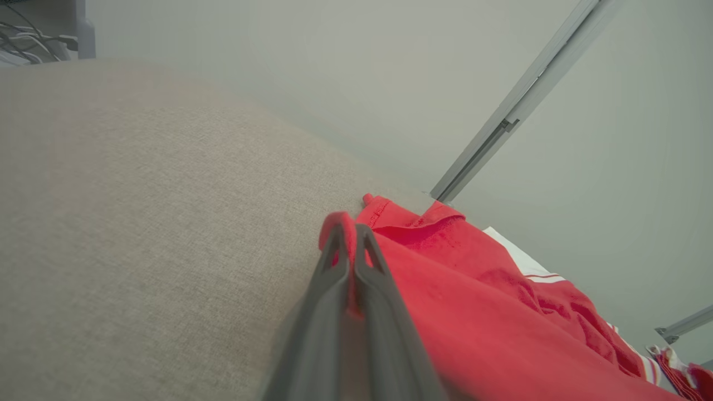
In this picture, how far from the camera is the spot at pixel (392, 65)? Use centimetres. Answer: roughly 58.8 cm
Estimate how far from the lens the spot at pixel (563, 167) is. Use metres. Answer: roughly 0.657 m
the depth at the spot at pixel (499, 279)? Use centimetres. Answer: roughly 23.3 cm
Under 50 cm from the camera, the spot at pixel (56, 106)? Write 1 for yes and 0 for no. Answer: 1
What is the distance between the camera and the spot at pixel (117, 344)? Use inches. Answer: roughly 4.8 in
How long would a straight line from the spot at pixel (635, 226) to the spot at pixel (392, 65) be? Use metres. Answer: roughly 0.767 m
